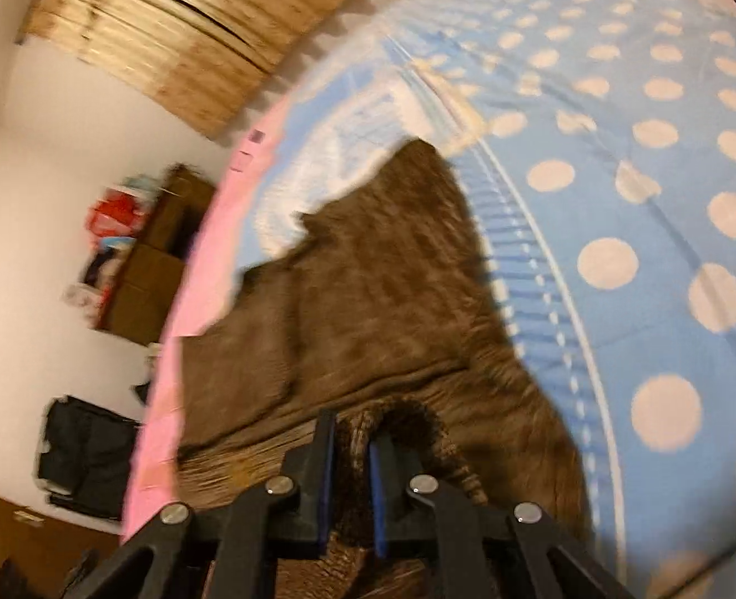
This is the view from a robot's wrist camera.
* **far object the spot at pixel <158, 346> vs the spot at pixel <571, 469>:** the spot at pixel <158, 346>
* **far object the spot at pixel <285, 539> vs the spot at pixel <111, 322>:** the spot at pixel <111, 322>
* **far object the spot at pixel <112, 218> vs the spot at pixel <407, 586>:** the spot at pixel <112, 218>
